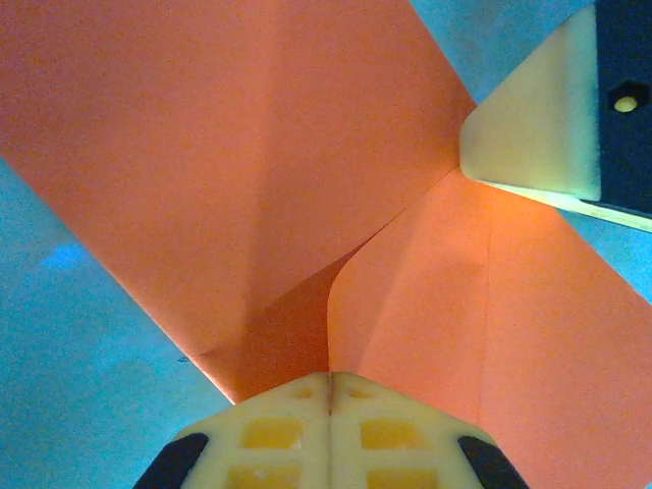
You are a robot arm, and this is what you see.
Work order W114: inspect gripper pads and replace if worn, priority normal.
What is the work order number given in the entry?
The work order number is W114.

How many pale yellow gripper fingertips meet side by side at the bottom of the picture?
Two pale yellow fingertips meet there.

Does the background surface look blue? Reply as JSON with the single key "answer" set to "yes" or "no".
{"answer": "yes"}

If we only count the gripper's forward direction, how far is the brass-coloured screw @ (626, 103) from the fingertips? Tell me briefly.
0.6 cm in the pointing direction.

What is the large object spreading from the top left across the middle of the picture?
A folded orange sheet, like paper

